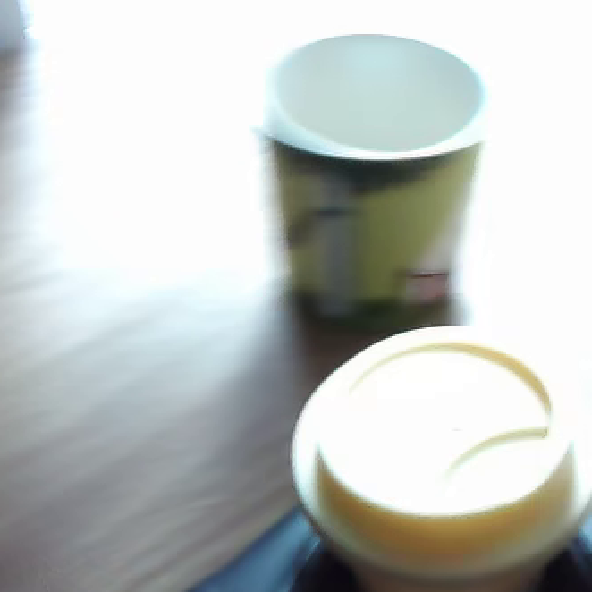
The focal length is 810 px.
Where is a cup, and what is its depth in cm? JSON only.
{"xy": [374, 172], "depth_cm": 23.9}
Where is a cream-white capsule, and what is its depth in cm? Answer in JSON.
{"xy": [448, 478], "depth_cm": 8.8}
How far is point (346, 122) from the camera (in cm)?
31.0
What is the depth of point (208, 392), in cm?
27.1
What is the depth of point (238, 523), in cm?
23.6
